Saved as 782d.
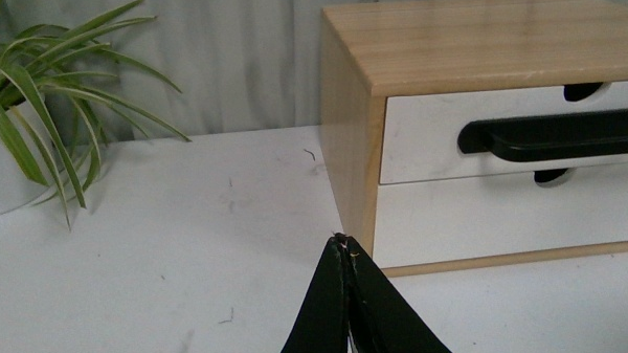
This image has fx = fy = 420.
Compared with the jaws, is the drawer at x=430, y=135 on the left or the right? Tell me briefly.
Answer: Going by the photo, right.
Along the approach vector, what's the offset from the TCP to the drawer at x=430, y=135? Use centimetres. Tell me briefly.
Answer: About 21.0 cm.
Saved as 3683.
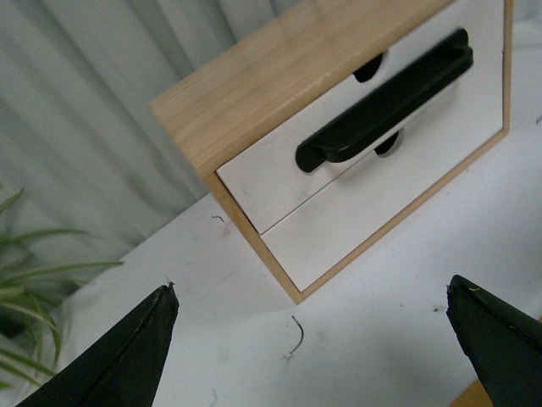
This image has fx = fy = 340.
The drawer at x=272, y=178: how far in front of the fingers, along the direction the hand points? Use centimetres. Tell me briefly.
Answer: Roughly 18.3 cm ahead of the tips.
